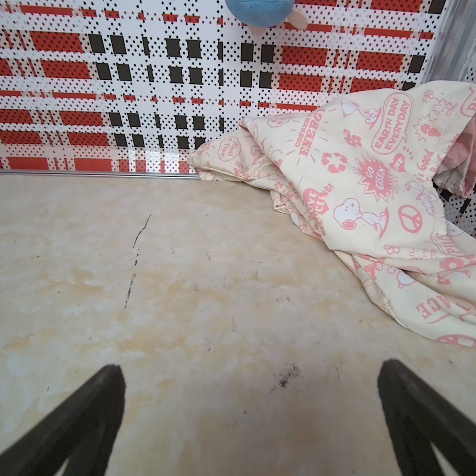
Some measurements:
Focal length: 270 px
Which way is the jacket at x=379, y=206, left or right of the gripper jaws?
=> right
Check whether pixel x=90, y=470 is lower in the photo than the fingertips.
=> yes
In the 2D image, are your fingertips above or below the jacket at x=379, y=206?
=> below
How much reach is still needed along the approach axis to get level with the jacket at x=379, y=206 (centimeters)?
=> approximately 20.8 cm
